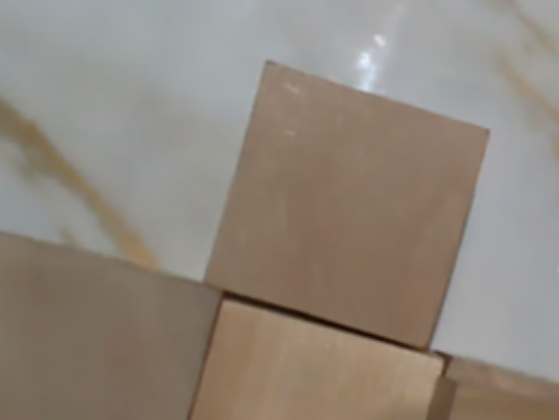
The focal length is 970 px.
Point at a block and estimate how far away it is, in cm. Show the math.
Position in the image: (356, 172)
Endpoints: (236, 173), (459, 239)
Size in the image = √((459 - 236)² + (239 - 173)²) = 233 px
Real size ≈ 5.8 cm
Depth = focal length × real size / size in the image = 970 × 5.8 / 233 = 24.1 cm
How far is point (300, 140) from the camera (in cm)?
23.8
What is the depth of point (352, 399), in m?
0.24
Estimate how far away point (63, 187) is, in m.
0.30
